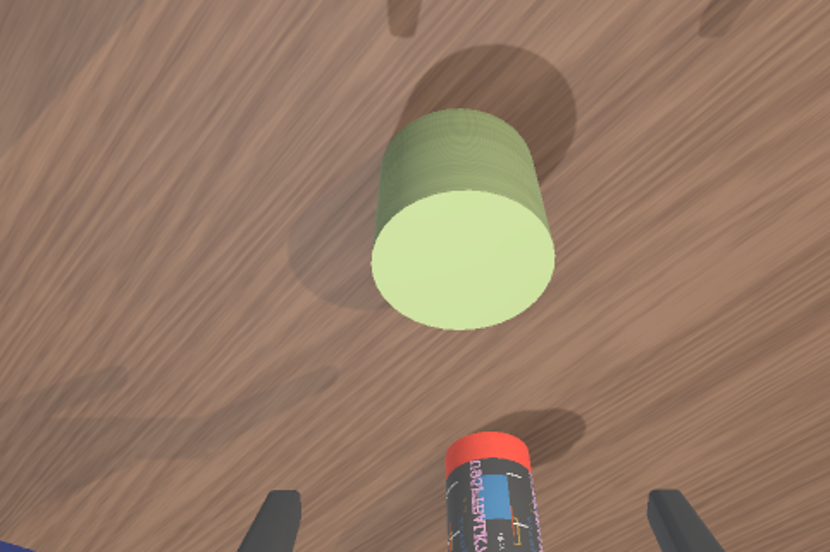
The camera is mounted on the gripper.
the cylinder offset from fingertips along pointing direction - 6.4 cm
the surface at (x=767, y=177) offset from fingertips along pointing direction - 11.8 cm
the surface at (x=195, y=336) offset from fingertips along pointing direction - 14.5 cm
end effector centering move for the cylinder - 0.1 cm to the left, 4.5 cm up
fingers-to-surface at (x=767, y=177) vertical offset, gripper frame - 4.7 cm up
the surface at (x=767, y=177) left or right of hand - right
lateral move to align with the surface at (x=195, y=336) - 11.3 cm to the left
